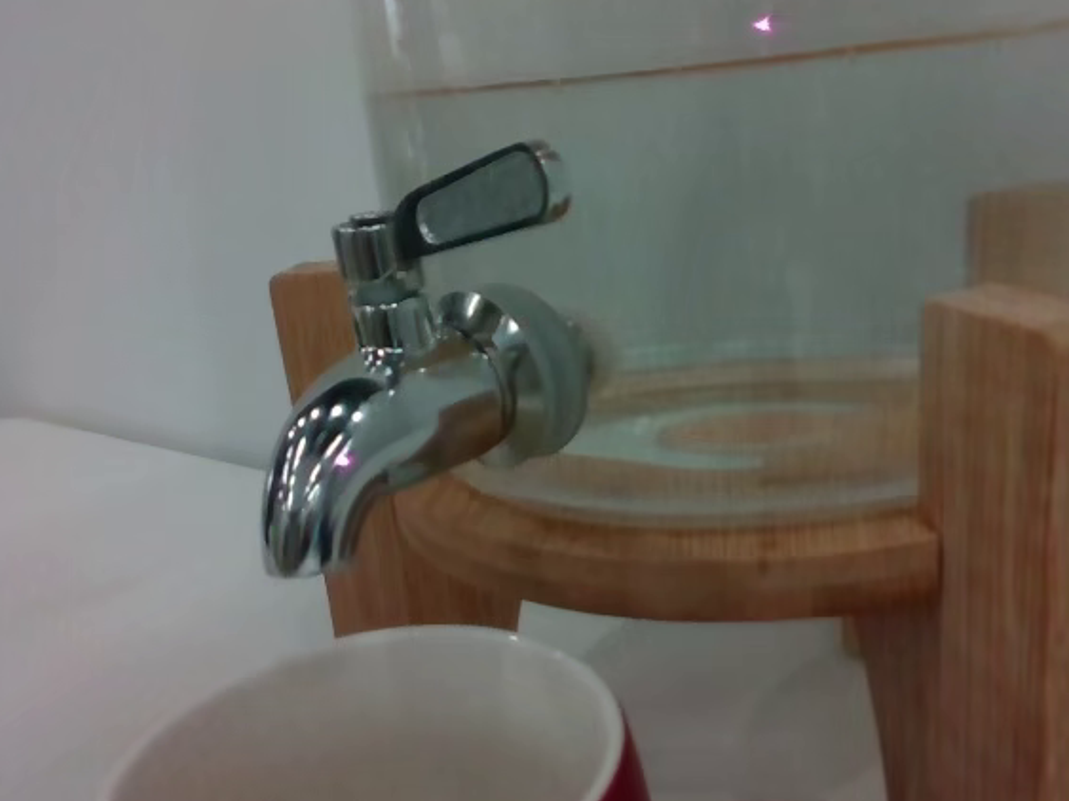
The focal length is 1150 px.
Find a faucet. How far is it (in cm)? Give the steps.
Location: (469, 376)
Edges: (348, 221), (459, 464)
Span in the image = √((459 − 348)² + (464 − 221)²) = 267 px
Actual span ≈ 4.4 cm
Distance from the camera = focal length × actual span ÷ span in the image = 1150 × 4.4 ÷ 267 = 19.0 cm
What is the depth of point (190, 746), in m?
0.19
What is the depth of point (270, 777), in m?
0.20
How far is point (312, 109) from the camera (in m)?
0.47
